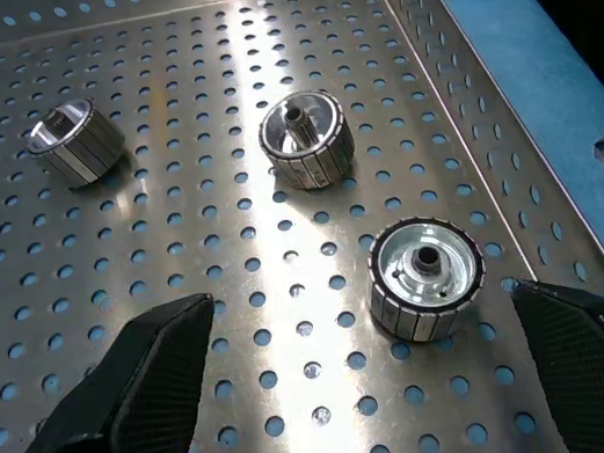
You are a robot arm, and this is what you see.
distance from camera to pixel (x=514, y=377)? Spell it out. Fourteen centimetres
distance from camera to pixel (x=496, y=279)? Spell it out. Seventeen centimetres
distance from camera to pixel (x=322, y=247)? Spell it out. Eighteen centimetres
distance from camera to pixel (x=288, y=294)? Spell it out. Seventeen centimetres
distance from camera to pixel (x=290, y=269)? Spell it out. Eighteen centimetres
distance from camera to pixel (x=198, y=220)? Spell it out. Twenty centimetres
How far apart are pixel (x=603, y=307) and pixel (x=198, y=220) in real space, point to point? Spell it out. Fifteen centimetres
